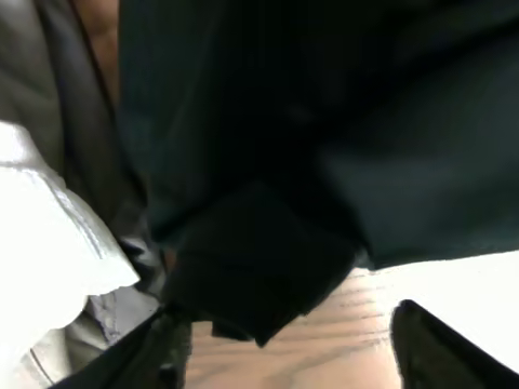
Question: What's the approach-axis offset to the white garment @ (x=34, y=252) from the fingertips?
Options: 32 mm | 60 mm
Answer: 32 mm

Question: How far should you strafe to line up with the white garment?
Options: left: 92 mm | right: 92 mm
Answer: left: 92 mm

